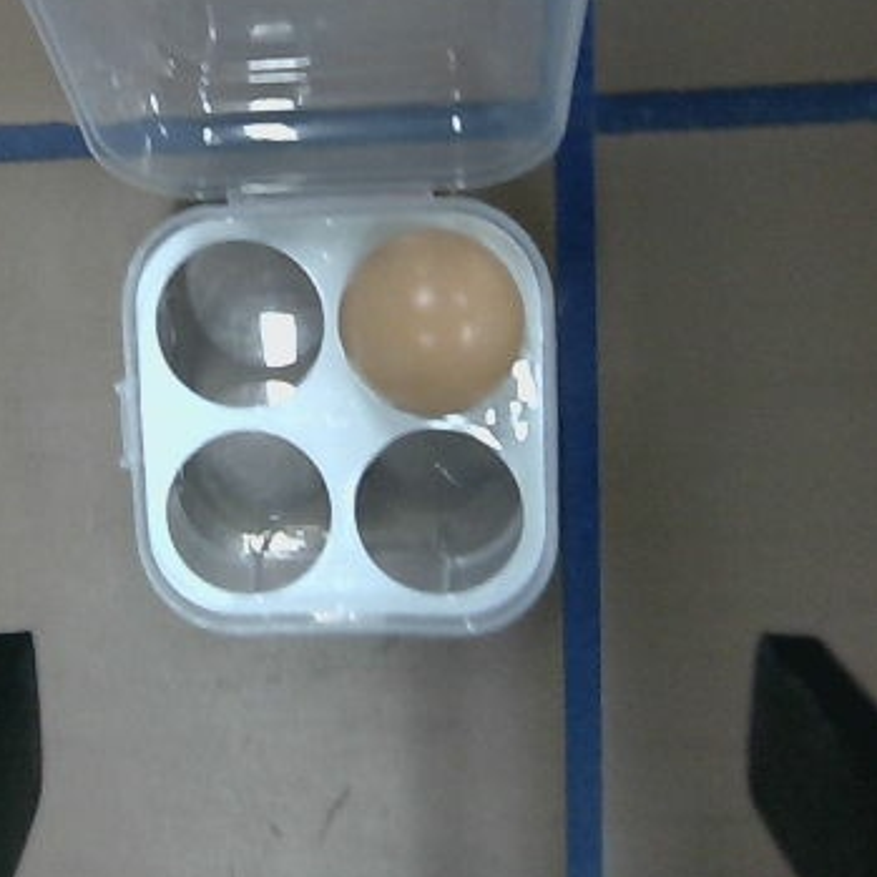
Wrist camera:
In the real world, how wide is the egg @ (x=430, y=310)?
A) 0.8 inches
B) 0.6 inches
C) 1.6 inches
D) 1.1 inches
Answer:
C
